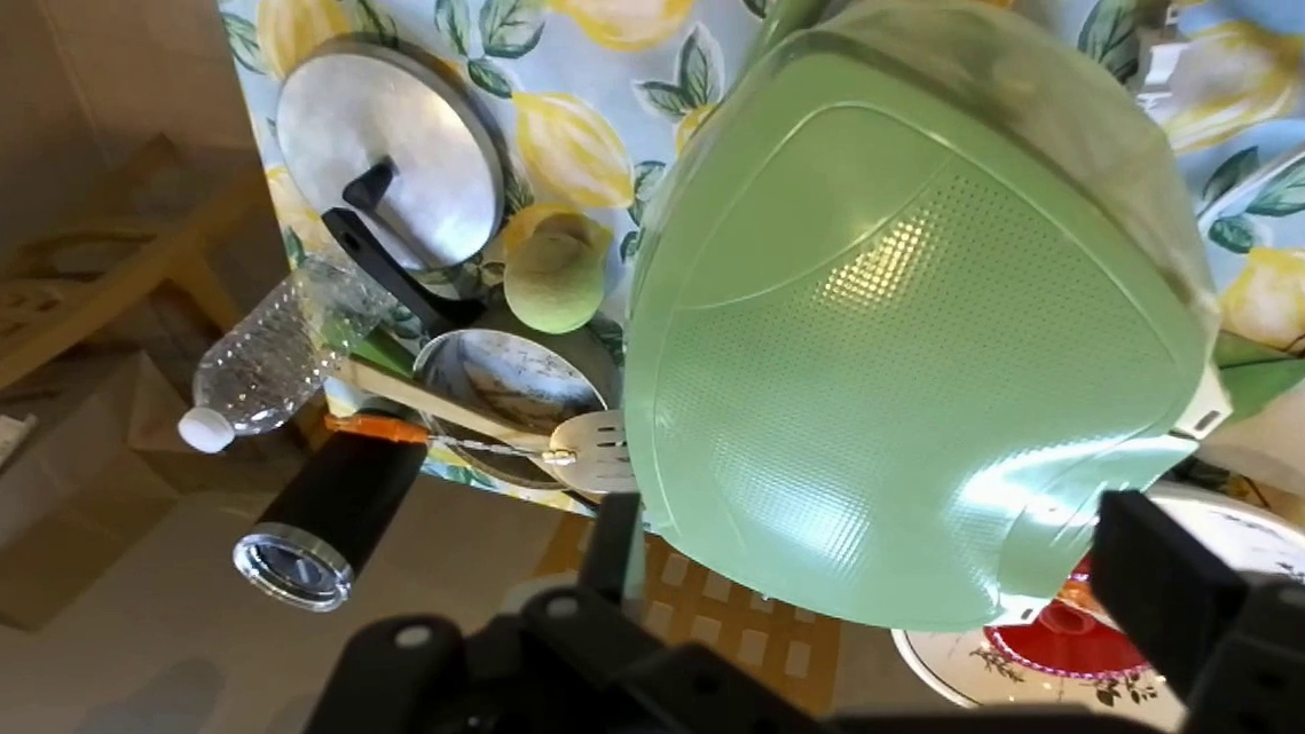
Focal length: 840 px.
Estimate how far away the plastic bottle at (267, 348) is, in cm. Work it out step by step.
True size ≈ 6.4 cm
Edge pixels: (241, 322), (312, 393)
Size in pixels = √((312 − 241)² + (393 − 322)²) = 100 px
Depth = focal length × true size / size in pixels = 840 × 6.4 / 100 = 53.8 cm
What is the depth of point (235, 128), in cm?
152.6
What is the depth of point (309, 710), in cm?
147.6
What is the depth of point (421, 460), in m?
0.747
